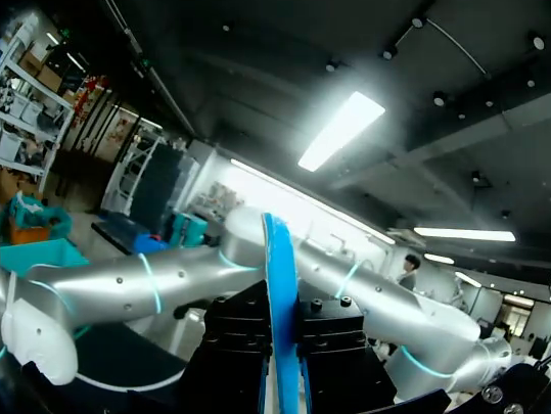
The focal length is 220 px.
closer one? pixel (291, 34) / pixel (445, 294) Pixel (291, 34).
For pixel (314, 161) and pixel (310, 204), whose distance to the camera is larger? Pixel (310, 204).
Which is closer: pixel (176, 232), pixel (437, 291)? Pixel (176, 232).
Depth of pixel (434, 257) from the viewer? 4.57m.
